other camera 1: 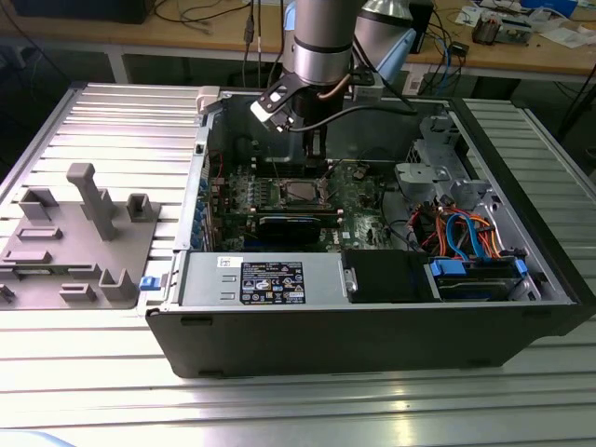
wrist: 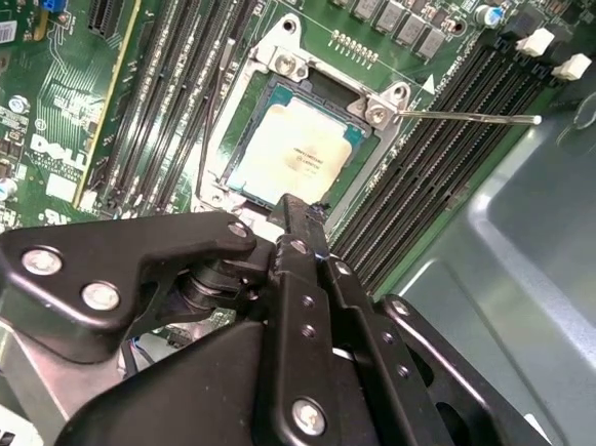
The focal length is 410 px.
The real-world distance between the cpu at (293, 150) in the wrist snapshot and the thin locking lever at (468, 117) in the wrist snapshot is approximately 3 inches.
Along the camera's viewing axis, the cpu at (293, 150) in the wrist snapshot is 7 inches out.
